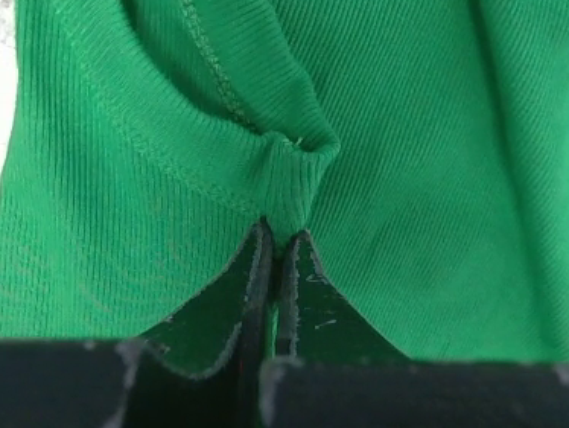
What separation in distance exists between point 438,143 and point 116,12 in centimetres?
9.8

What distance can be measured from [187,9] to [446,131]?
0.08m

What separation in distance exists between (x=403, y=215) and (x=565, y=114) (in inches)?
2.23

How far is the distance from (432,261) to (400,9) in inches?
3.23

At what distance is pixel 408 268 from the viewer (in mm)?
195

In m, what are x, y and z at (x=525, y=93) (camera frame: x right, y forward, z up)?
(0.069, 0.166, 0.034)

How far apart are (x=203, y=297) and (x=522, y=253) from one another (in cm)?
13.8

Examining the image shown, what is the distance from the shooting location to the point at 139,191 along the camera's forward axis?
162 millimetres

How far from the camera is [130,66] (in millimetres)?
145

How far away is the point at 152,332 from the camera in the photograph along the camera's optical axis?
0.278ft

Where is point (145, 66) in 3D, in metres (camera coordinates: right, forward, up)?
(-0.034, 0.144, 0.036)

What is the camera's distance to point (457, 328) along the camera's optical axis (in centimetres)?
21.0

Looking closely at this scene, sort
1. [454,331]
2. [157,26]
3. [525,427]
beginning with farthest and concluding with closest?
[454,331] > [157,26] > [525,427]

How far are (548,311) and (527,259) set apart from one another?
0.072ft

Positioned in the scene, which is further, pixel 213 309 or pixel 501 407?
pixel 213 309

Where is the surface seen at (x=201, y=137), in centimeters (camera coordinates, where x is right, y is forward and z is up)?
(-2.1, 15.5, 2.0)

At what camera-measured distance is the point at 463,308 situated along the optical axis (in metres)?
0.21

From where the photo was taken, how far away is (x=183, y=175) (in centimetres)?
16.1

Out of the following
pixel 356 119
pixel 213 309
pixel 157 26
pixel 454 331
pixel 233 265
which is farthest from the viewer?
pixel 454 331

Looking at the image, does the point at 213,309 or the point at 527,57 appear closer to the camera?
the point at 213,309

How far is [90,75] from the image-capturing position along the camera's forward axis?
149 mm

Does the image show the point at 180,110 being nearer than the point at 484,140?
Yes

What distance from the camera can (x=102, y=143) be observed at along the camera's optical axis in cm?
15.7
